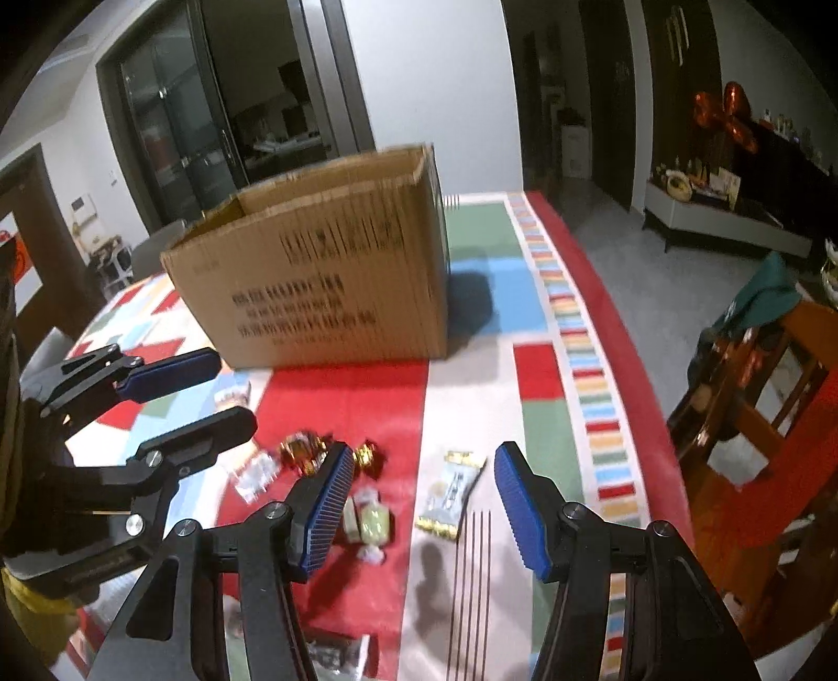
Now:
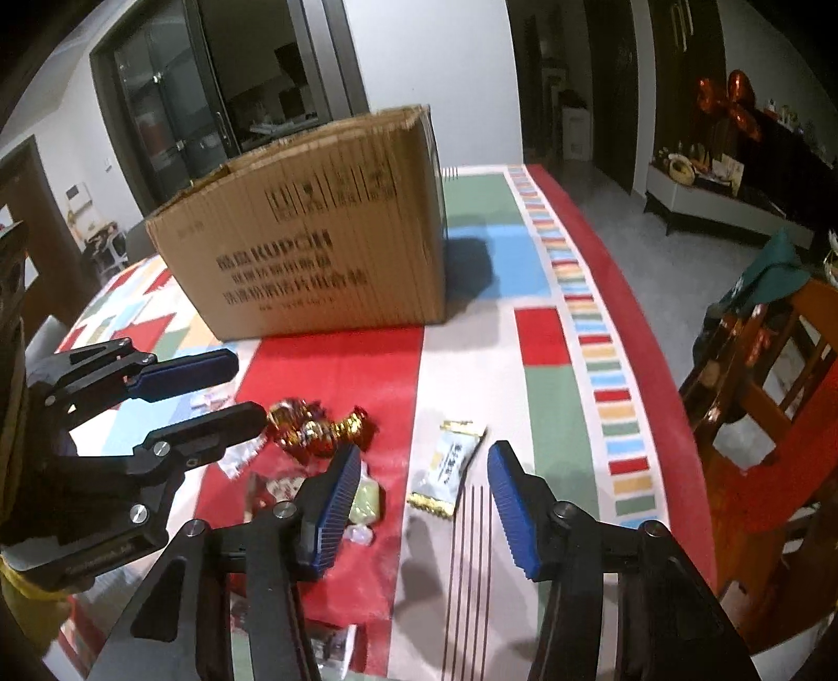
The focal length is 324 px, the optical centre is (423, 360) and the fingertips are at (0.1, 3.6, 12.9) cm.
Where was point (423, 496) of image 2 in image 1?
[430, 520]
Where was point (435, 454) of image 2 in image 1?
[440, 483]
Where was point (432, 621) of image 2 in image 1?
[438, 631]
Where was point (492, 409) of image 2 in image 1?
[491, 441]
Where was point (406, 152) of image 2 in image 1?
[413, 206]
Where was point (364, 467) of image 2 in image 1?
[375, 494]
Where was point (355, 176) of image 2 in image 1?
[365, 226]
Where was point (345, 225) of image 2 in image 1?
[356, 270]
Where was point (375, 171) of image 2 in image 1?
[385, 222]
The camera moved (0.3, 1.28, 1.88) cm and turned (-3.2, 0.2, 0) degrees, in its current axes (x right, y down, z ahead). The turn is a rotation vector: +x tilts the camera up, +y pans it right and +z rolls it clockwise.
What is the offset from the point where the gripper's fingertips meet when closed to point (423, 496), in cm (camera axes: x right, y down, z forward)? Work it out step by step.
In image 1: (430, 520)
Lens distortion: small
Corrected for the turn = (430, 520) rotated by (3.2, -0.2, 0) degrees = (429, 498)
Shift in x = 429 - 423 = 6 px, too small to triangulate
Depth: about 16.2 cm
Right of the camera: about 0.0 cm
Down from the camera: about 7.2 cm
Offset = (right, down, depth) - fingertips = (0.0, 7.2, 16.2) - (0.1, 3.6, 12.9) = (-0.1, 3.6, 3.3) cm
Between the fingers? no
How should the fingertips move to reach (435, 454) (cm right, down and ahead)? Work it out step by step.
In image 1: (440, 483)
Lens distortion: small
Corrected for the turn = (440, 483) rotated by (3.2, -0.2, 0) degrees = (439, 463)
Shift in y = 463 - 454 = 9 px, too small to triangulate
Depth: about 17.4 cm
Right of the camera: about 0.7 cm
Down from the camera: about 5.2 cm
Offset = (right, down, depth) - fingertips = (0.7, 5.2, 17.4) - (0.1, 3.6, 12.9) = (0.6, 1.6, 4.5) cm
Between the fingers? no
